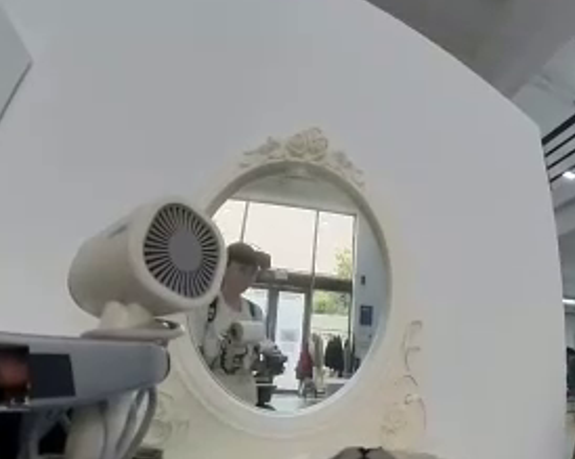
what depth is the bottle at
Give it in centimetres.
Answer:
This image doesn't seem to have a bottle in it.
